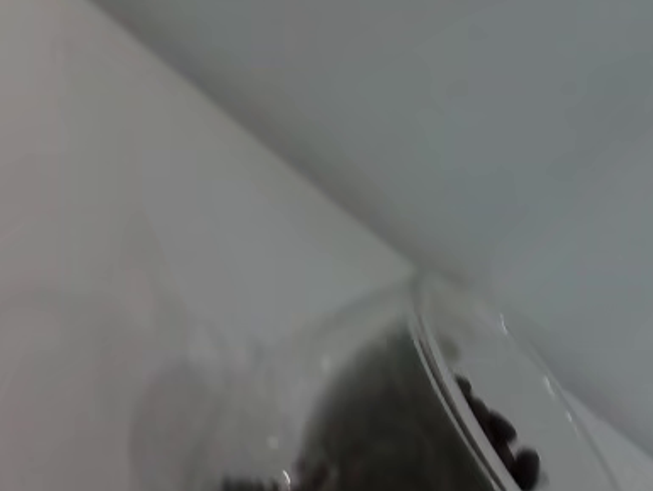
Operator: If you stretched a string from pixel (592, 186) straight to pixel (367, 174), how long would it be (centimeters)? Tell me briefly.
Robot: Estimated: 12.2 cm.
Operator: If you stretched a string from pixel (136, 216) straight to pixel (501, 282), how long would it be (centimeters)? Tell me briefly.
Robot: Estimated: 28.8 cm.
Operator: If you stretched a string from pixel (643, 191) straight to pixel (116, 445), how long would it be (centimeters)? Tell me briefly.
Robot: Estimated: 36.9 cm.
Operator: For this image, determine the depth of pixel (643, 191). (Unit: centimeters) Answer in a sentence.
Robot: It's 53.9 cm away.
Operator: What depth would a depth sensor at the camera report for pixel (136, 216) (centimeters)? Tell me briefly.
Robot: 32.7 cm.
